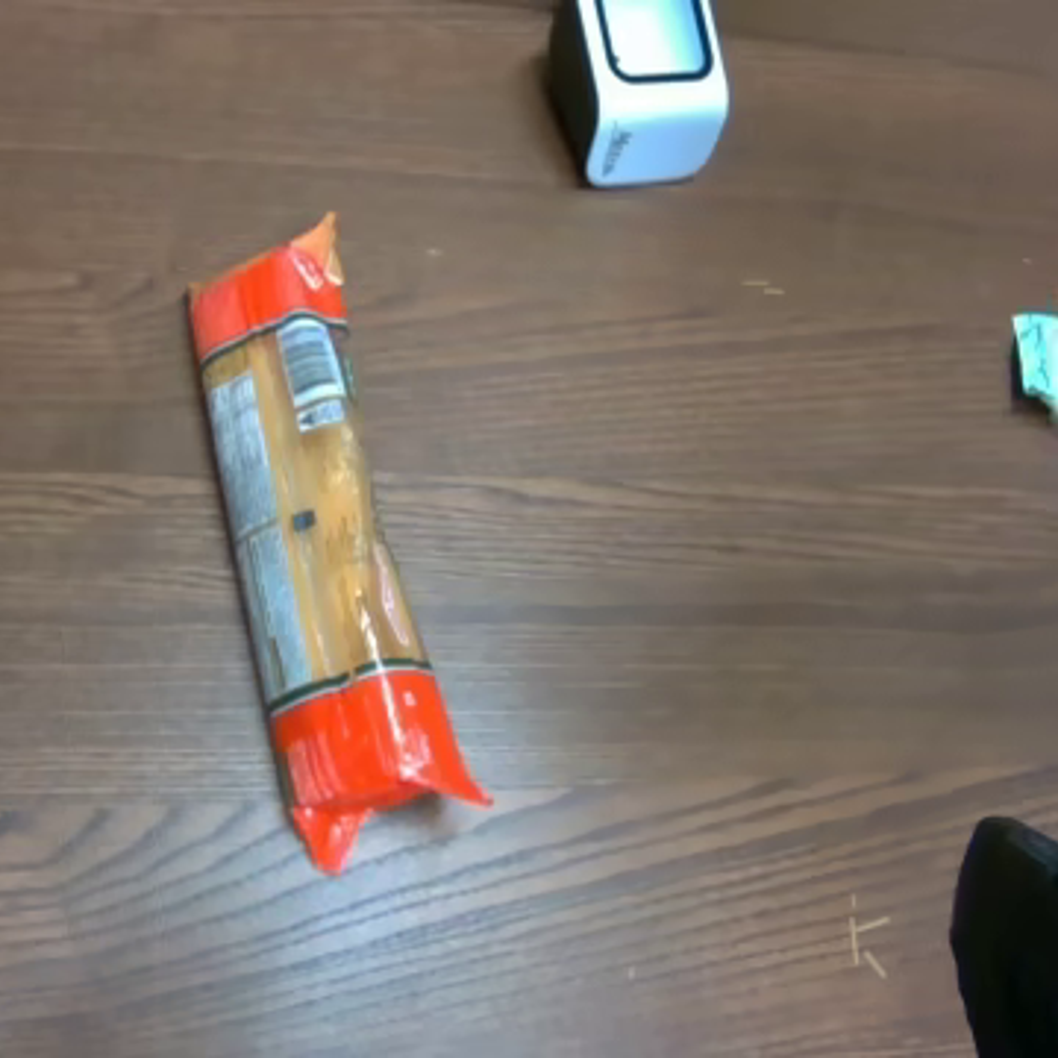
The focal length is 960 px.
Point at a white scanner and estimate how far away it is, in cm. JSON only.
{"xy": [642, 86], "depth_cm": 56.4}
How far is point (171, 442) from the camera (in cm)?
48.4
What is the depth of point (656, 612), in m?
0.49
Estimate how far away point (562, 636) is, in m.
0.48
